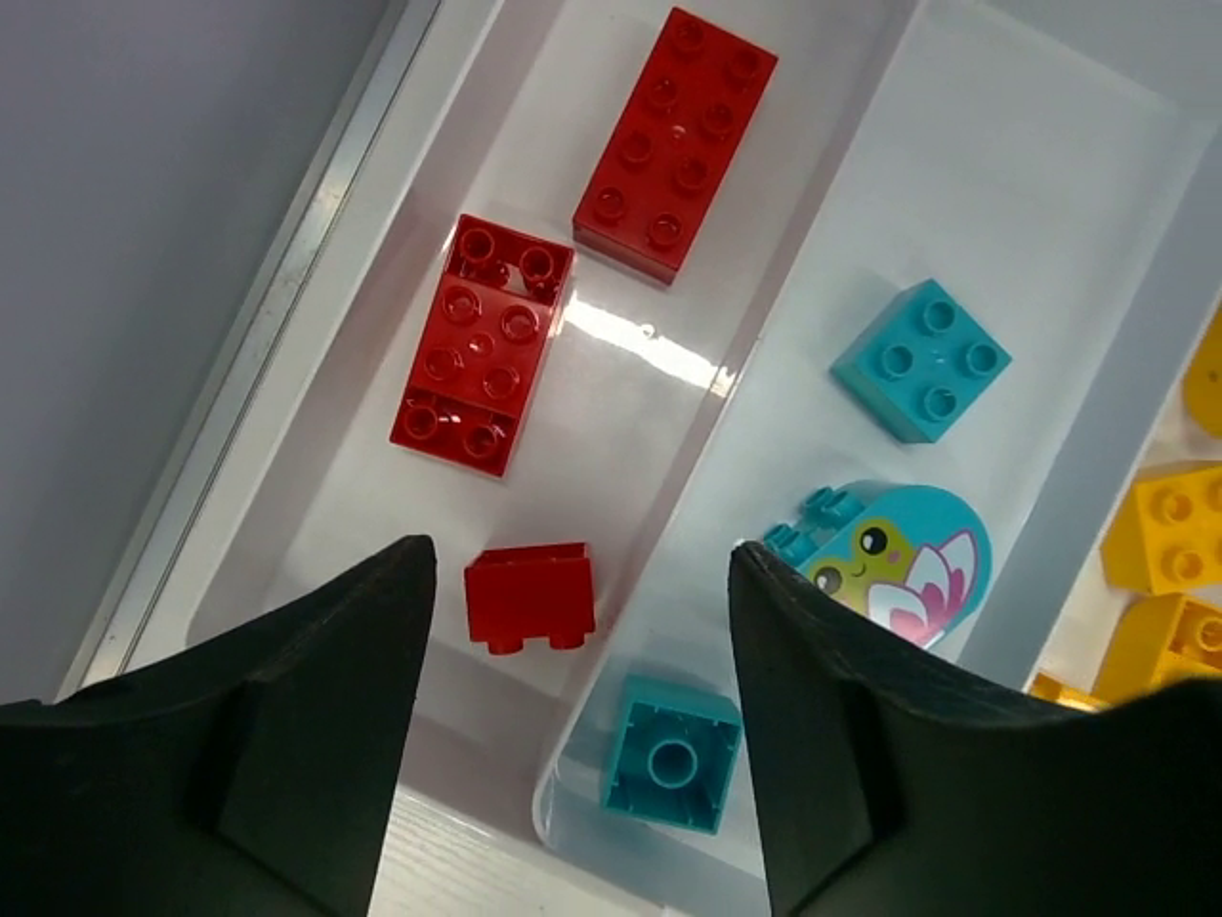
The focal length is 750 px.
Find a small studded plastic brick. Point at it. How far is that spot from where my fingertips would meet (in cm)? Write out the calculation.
Where the fingertips would meet: pixel (575, 555), depth ≈ 14.9 cm
Small studded plastic brick: pixel (694, 100), depth ≈ 19.4 cm
Ahead = object depth - fingertip depth = 19.4 - 14.9 = 4.5 cm
Right of the fingertips ≈ 2.9 cm
Down from the fingertips ≈ -11.4 cm
Straight-line distance = √(ahead² + right² + down²) = √(4.5² + 2.9² + (-11.4)²) = 12.6 cm
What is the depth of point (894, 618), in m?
0.183
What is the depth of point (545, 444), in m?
0.211
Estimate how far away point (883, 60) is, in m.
0.206
